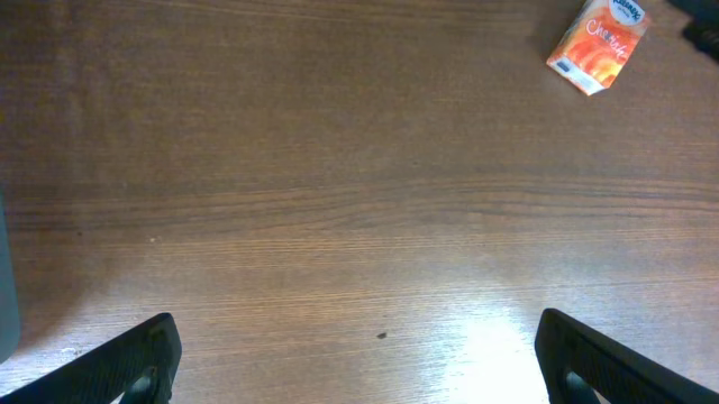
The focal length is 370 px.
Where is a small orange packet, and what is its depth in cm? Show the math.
Pixel: (598, 44)
Opposite edges: (573, 23), (627, 59)
Apparent span = √((627 − 573)² + (59 − 23)²) = 65 px
True span ≈ 5.5 cm
Distance = focal length × true span ÷ apparent span = 370 × 5.5 ÷ 65 = 31.3 cm
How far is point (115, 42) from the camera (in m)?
0.269
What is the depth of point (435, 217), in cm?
32.2
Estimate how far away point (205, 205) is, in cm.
28.9
